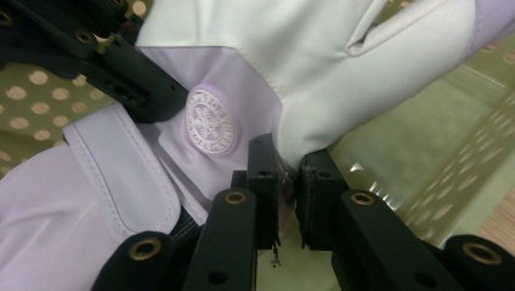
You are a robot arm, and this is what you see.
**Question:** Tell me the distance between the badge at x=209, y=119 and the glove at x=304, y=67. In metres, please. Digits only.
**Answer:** 0.039

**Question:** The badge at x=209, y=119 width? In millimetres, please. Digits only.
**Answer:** 18

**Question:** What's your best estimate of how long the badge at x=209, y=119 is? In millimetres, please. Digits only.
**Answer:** 26

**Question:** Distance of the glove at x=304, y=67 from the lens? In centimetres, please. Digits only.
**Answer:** 8.7

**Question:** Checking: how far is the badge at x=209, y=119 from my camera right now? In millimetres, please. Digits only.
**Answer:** 99

